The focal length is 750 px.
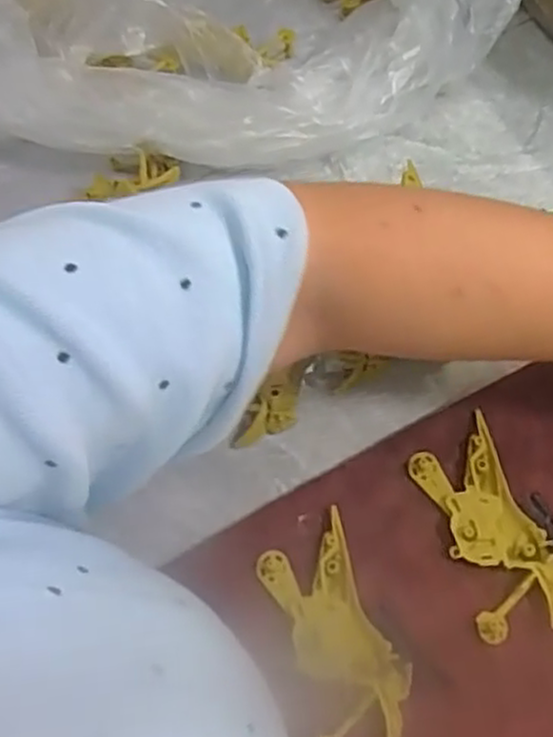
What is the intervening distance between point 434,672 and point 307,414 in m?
0.150

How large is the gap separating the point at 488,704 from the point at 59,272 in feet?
0.905

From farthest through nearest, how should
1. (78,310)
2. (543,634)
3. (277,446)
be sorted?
(277,446) > (543,634) > (78,310)

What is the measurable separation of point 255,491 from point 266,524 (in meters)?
0.023

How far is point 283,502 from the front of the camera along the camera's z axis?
16.76 inches

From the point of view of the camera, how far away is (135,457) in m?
0.323

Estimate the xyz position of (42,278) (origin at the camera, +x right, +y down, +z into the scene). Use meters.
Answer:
(-0.078, -0.032, 0.258)

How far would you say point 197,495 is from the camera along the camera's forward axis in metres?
0.438

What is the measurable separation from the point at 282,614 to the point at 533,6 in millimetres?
461

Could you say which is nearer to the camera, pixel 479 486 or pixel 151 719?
pixel 151 719

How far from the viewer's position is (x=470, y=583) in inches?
15.36

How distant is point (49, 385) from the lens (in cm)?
25.5

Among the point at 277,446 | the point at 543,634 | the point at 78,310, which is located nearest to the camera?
the point at 78,310

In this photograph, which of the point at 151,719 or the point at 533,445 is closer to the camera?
the point at 151,719

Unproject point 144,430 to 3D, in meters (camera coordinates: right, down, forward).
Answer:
(-0.050, 0.022, 0.301)

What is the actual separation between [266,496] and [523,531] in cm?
14.0

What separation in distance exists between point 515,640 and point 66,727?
0.219 metres

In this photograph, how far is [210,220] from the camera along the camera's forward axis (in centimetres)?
29.2

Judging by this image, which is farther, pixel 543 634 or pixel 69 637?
pixel 543 634

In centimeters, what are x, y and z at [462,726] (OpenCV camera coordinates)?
(8.6, 16.1, 36.4)

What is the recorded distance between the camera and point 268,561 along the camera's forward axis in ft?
1.336

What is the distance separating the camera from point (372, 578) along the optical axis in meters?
0.395

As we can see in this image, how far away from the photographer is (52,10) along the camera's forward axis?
0.552 m
